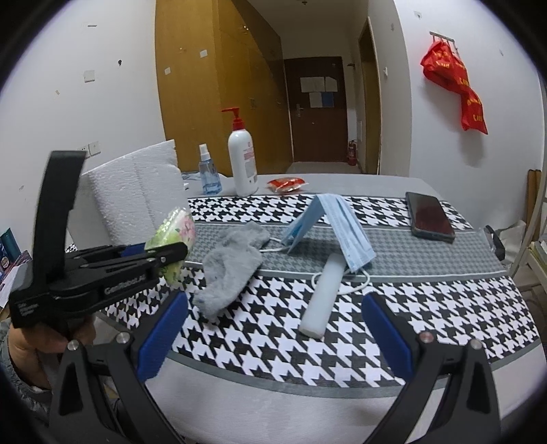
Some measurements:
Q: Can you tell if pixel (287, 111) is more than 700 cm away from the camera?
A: no
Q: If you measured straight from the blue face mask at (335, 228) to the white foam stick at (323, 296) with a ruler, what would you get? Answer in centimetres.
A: ~7.4 cm
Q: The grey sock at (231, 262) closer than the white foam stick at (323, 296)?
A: no
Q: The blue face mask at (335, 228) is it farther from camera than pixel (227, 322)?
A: yes
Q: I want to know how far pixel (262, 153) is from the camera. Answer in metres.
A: That's 2.213 m.
